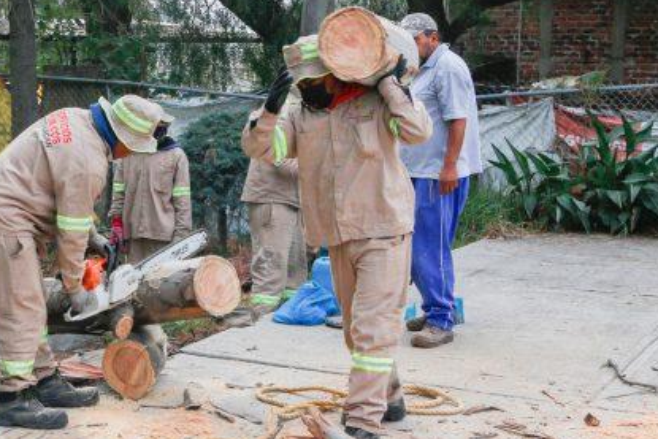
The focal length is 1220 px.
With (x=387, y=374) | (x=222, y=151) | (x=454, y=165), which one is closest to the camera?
(x=387, y=374)

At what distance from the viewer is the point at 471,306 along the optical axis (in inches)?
318

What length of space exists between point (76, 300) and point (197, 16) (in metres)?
7.40

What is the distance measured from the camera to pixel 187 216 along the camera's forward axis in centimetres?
867

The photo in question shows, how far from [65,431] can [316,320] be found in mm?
2515

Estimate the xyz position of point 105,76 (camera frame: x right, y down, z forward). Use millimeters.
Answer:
(-2303, -1475, 12375)

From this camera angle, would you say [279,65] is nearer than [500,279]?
No

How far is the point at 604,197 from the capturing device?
1132cm

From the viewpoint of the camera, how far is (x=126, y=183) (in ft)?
28.7

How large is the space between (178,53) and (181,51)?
0.04 metres

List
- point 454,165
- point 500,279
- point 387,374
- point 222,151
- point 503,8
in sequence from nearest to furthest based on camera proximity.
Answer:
point 387,374, point 454,165, point 500,279, point 222,151, point 503,8

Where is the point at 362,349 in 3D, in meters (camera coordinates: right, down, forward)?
(0.13, 0.53, 5.05)

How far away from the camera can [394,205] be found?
5107 millimetres

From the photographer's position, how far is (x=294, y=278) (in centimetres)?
945

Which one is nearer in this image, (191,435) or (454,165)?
(191,435)

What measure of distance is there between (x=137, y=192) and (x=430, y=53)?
2.82 metres

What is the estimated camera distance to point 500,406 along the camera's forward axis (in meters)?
5.75

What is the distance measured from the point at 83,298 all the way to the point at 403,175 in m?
1.64

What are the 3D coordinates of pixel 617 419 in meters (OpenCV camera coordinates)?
(1.28, 0.89, 5.62)

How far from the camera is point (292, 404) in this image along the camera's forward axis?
5.70m

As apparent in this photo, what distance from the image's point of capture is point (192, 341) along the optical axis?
7.58 metres

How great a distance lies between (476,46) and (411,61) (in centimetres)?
1452
